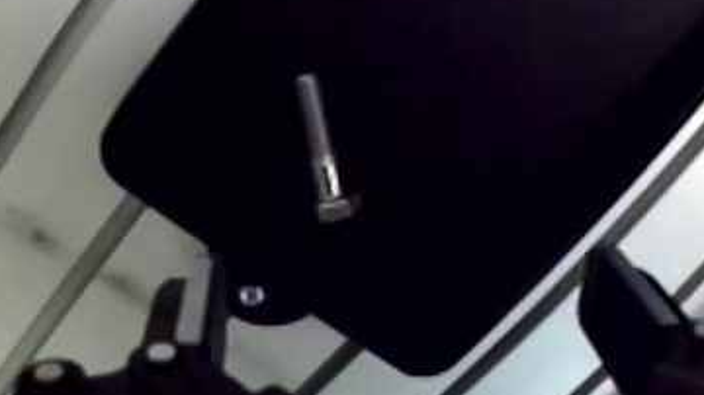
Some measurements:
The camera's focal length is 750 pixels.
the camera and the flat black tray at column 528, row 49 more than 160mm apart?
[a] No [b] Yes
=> [b] Yes
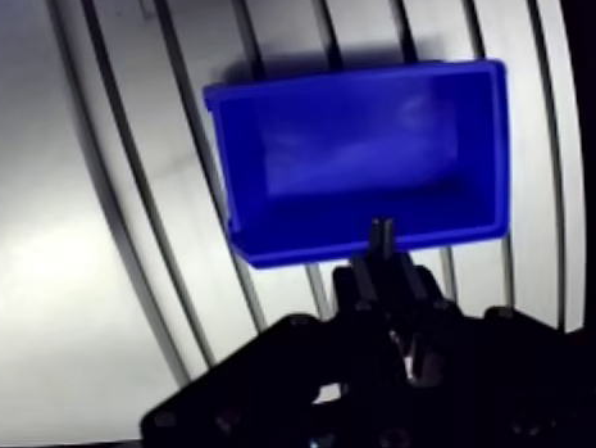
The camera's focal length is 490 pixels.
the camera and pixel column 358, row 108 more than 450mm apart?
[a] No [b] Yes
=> [a] No
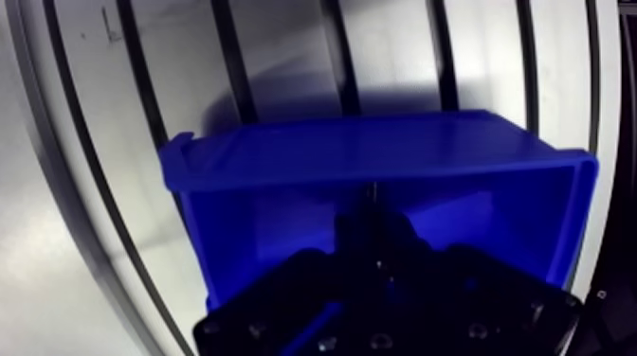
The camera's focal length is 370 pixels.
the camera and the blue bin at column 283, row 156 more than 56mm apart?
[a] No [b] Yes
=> [b] Yes
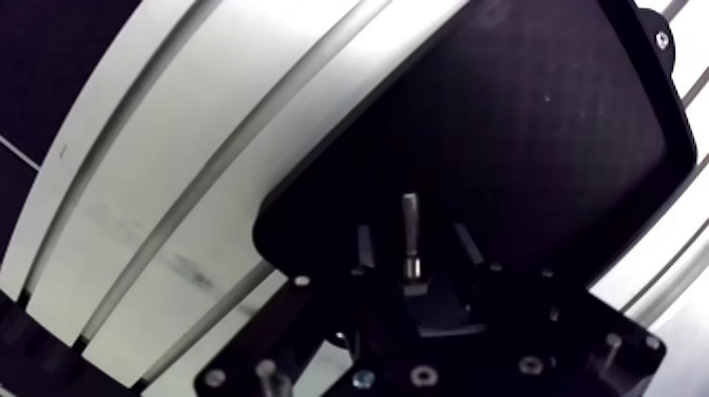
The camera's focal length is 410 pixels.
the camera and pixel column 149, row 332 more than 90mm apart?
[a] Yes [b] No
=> [a] Yes
